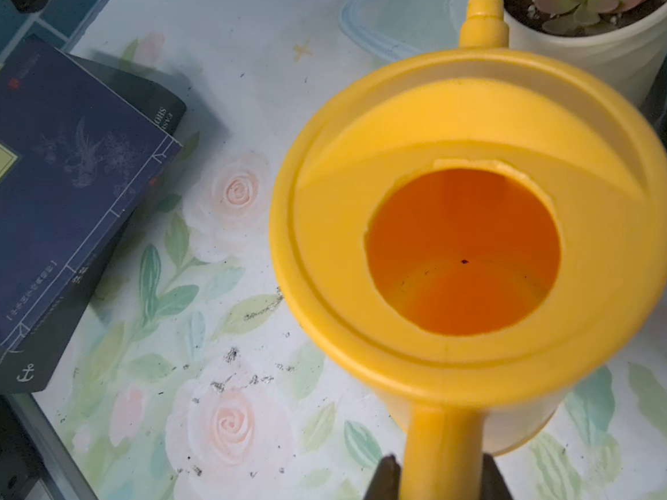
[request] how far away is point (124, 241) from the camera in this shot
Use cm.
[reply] ~41.7 centimetres
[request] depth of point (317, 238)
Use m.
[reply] ~0.085 metres
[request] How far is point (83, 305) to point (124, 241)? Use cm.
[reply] ~6.2 centimetres
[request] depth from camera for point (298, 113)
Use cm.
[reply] ~36.3 centimetres
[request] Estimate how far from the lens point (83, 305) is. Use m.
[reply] ~0.413 metres
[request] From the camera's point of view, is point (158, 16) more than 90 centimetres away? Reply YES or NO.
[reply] NO
